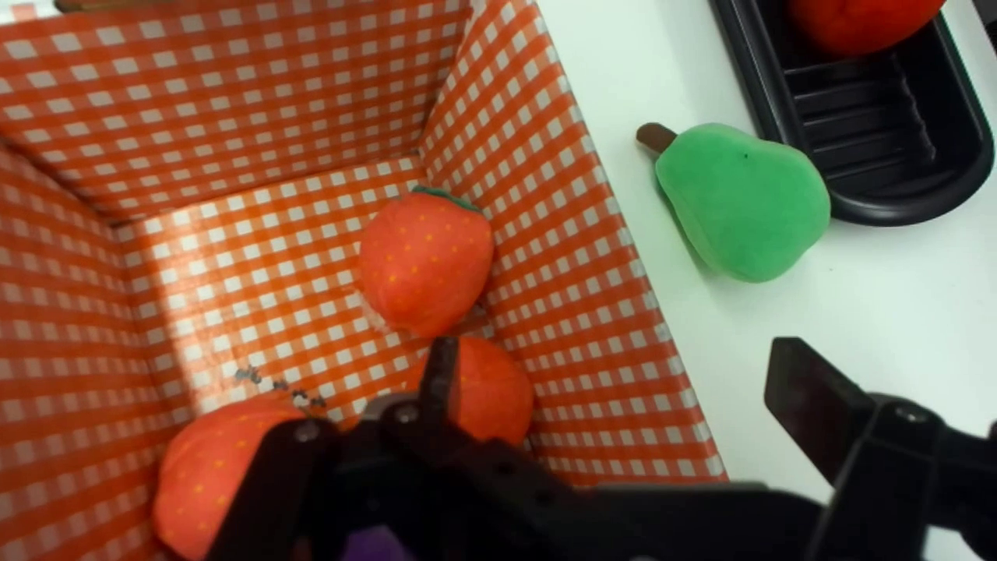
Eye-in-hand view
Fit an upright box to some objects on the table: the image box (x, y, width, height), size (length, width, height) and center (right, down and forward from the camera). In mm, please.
- green plush pear: [638, 124, 192, 159]; [89, 47, 59]; [107, -42, 274] mm

